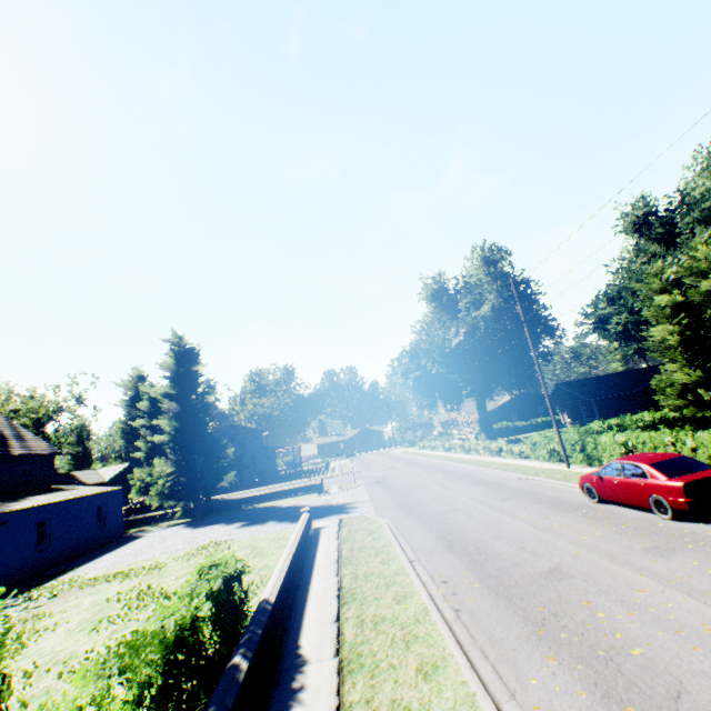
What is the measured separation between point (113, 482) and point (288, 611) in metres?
61.5

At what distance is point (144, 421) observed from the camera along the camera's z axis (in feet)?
151

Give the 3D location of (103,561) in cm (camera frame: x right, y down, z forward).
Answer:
(-1326, 1086, 1873)

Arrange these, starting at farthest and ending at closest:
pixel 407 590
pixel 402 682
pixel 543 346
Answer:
1. pixel 543 346
2. pixel 407 590
3. pixel 402 682

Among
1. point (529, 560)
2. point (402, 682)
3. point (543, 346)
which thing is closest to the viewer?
point (402, 682)

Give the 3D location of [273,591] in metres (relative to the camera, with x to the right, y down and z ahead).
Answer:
(-1.88, 5.45, 8.20)

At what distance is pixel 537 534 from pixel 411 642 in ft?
21.2

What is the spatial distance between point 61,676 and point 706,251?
40118 mm

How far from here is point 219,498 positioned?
41875mm

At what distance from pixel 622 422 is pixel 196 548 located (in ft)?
95.0

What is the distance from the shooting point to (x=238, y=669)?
212 inches

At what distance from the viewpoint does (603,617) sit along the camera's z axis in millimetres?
6375

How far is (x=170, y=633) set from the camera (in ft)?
15.3

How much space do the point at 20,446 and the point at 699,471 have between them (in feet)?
123

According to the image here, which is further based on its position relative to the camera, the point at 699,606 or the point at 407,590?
the point at 407,590

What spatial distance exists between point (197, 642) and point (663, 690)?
21.5ft

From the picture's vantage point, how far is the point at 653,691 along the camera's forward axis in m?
4.65

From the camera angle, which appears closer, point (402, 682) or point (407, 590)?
point (402, 682)

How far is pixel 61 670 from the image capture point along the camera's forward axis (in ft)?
25.9

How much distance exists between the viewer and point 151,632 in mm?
4785

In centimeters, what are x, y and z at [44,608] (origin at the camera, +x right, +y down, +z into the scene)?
(-1115, 908, 1277)

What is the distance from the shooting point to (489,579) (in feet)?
28.5

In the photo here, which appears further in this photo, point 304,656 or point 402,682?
point 304,656
